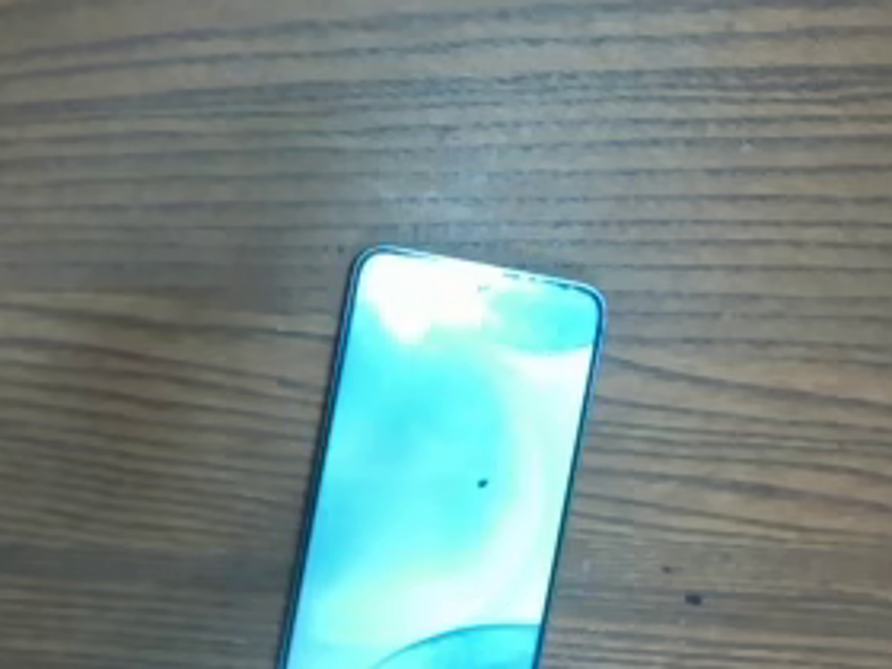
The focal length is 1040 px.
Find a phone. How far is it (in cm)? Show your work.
Pixel: (469, 339)
Endpoints: (310, 509), (560, 556)
Span in pixels = √((560 - 310)² + (556 - 509)²) = 254 px
Real span ≈ 7.5 cm
Distance from the camera = focal length · real span / span in pixels = 1040 · 7.5 / 254 = 30.7 cm
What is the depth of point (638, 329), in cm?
31.5
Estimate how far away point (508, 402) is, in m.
0.30
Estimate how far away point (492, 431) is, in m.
0.30
